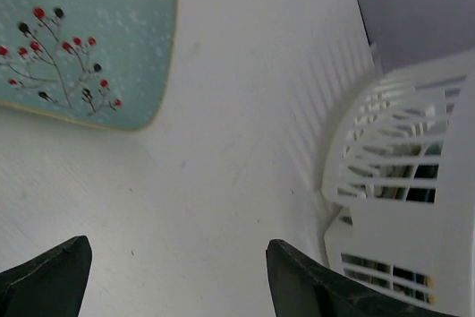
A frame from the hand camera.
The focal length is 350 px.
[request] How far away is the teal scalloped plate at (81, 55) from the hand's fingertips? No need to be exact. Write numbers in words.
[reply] Six inches.
